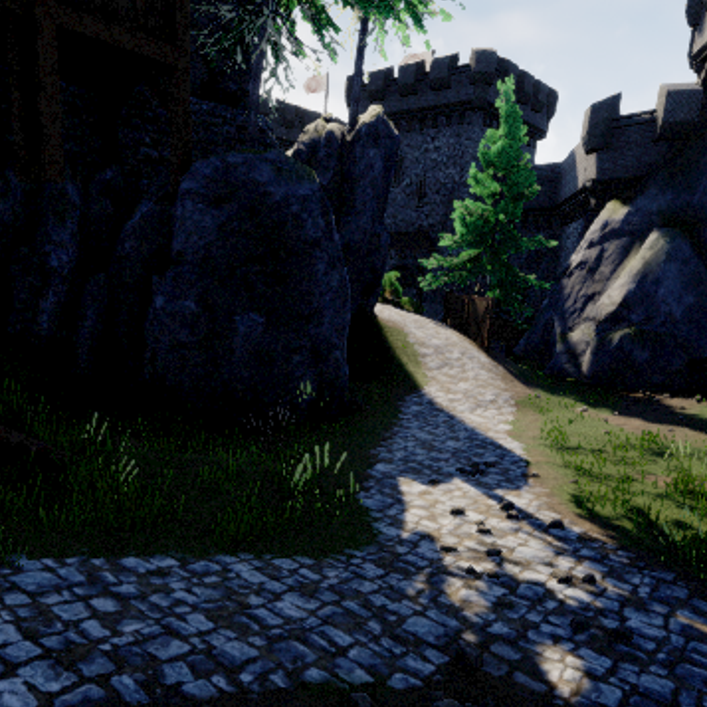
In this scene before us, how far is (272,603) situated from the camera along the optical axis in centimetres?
630

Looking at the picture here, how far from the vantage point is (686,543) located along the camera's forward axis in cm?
862

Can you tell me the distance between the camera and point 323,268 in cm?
1568

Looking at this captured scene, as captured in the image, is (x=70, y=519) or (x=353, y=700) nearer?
(x=353, y=700)

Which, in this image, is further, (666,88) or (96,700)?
(666,88)

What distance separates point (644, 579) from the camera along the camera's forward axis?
8.00 metres

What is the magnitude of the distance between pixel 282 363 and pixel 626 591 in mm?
9645

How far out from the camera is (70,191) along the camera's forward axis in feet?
47.4

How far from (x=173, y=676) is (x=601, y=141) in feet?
102

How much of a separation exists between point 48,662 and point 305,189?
12109mm

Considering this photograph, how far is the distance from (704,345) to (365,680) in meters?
22.0

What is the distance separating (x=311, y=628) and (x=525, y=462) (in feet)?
27.9

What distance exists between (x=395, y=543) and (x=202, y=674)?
4.36 meters

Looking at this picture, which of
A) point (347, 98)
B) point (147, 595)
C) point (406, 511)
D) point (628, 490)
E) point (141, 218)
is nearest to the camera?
point (147, 595)

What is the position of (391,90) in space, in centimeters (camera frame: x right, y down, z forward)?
(244, -1780, 4699)

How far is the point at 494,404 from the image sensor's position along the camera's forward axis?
62.0 ft

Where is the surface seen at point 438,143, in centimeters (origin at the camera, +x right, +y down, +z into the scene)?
(559, -1379, 4545)

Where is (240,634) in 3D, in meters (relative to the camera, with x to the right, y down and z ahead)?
(-1.04, 2.58, 5.46)

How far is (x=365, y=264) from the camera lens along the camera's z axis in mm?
22458

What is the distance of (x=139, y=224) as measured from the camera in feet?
48.4

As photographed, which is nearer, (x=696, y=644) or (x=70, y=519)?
(x=696, y=644)

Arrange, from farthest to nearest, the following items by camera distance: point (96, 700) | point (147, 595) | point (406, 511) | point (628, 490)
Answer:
point (628, 490)
point (406, 511)
point (147, 595)
point (96, 700)

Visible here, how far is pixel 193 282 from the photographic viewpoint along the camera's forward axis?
14513mm
